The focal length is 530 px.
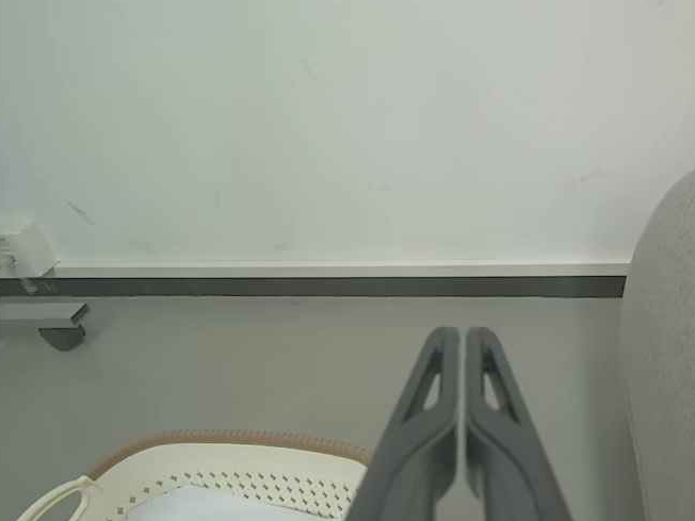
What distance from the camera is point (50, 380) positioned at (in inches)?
36.36

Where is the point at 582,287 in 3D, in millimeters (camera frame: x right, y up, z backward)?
(368, -39, -778)

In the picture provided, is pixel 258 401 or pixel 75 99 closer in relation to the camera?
pixel 258 401

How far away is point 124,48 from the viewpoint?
0.81 m

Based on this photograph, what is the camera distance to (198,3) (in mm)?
744

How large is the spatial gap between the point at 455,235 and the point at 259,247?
0.34m

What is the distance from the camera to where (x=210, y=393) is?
31.77 inches

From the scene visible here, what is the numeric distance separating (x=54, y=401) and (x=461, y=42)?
78.3 centimetres

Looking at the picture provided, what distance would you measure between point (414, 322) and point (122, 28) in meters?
0.57

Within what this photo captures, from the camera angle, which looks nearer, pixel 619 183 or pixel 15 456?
pixel 619 183

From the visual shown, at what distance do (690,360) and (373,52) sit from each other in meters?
0.55

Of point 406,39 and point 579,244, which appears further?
point 579,244

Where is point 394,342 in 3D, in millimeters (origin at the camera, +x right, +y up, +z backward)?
(71, -126, -805)

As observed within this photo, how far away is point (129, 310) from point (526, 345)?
2.374 feet

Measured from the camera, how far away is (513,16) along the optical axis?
620 millimetres

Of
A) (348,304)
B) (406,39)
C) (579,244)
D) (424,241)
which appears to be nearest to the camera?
(406,39)

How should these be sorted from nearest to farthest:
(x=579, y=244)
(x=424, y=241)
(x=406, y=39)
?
(x=406, y=39) < (x=579, y=244) < (x=424, y=241)

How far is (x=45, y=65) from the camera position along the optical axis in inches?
34.33

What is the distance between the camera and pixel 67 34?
830 millimetres

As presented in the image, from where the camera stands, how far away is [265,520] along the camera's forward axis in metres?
0.53

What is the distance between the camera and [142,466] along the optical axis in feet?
1.76

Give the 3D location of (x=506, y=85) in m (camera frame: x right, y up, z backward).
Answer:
(0.202, 0.226, -0.665)

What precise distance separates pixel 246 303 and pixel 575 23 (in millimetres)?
689
